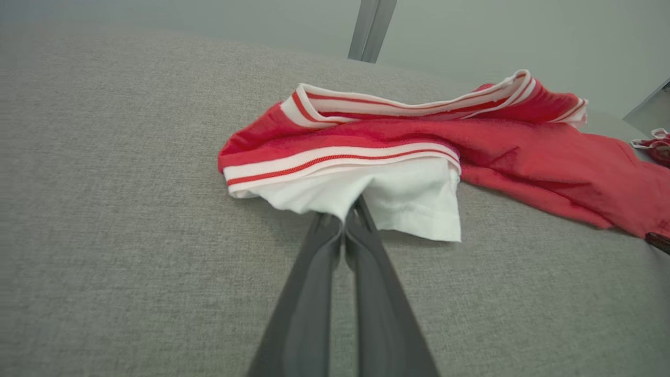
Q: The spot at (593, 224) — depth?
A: I'd say 20.2 centimetres.
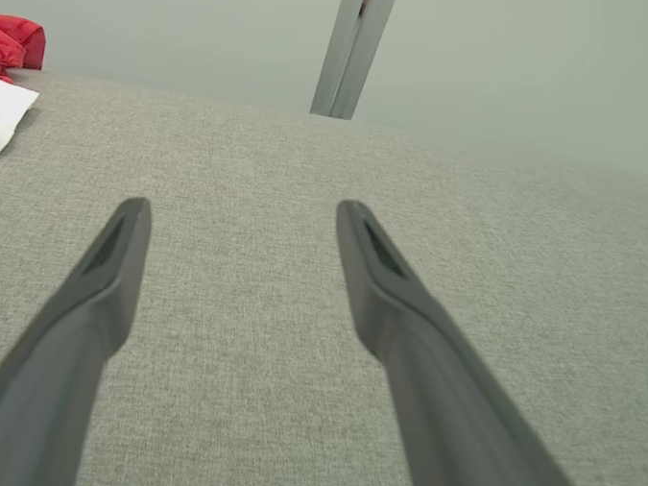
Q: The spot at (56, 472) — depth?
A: I'd say 6.0 centimetres.
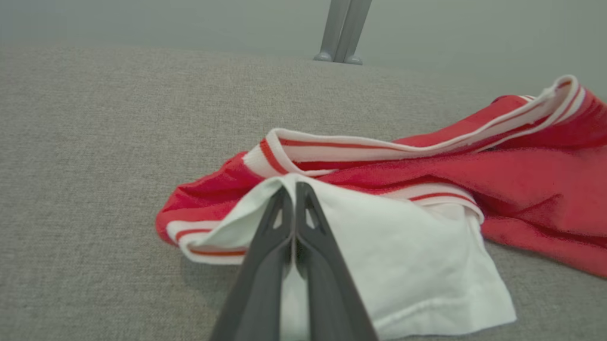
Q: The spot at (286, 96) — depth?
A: I'd say 24.7 centimetres.
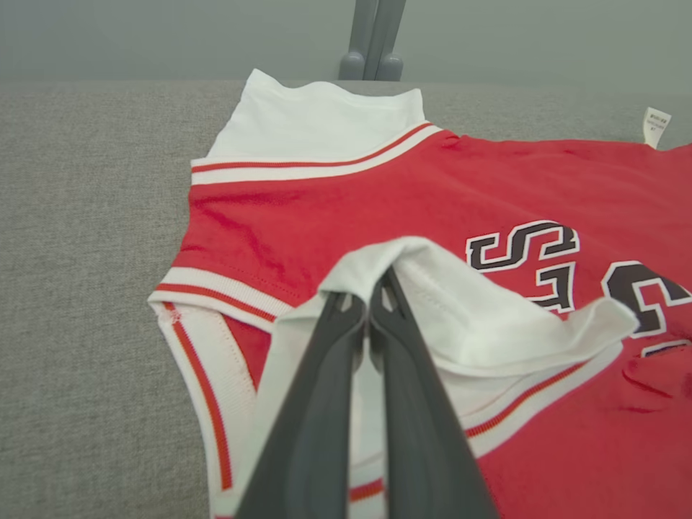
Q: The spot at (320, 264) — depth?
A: I'd say 17.3 centimetres.
